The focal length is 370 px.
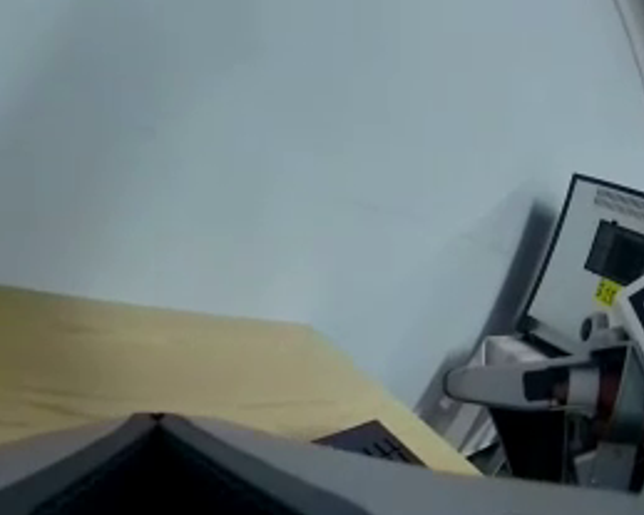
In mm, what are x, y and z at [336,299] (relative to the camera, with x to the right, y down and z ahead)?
(27, 75, 701)

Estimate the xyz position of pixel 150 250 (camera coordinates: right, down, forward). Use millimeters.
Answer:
(-214, -8, 443)

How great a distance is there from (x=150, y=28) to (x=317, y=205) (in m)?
0.348

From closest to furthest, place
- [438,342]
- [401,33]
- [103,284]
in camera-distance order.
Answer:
[103,284], [401,33], [438,342]

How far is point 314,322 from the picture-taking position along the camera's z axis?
0.688m

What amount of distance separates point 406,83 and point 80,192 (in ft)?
1.763

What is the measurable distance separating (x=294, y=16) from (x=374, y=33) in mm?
147

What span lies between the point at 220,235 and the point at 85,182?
19.9cm

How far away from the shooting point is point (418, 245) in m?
0.783

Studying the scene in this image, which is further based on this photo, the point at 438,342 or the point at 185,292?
the point at 438,342

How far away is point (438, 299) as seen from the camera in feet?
2.969

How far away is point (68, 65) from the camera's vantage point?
11.86 inches

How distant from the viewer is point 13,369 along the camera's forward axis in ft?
0.811

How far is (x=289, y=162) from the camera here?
1.749ft

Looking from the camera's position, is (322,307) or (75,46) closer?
(75,46)

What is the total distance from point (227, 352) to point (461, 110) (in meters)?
0.616

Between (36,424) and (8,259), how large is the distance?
22.4 cm

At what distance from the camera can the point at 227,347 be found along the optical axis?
47.5 centimetres

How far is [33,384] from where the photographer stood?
0.248 m

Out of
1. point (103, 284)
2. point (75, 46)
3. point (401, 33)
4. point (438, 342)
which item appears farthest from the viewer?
point (438, 342)

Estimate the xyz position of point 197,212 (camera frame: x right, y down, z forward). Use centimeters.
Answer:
(-15.7, -5.8, 46.9)

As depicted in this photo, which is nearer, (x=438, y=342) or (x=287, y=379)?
(x=287, y=379)

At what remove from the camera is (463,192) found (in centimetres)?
82.1
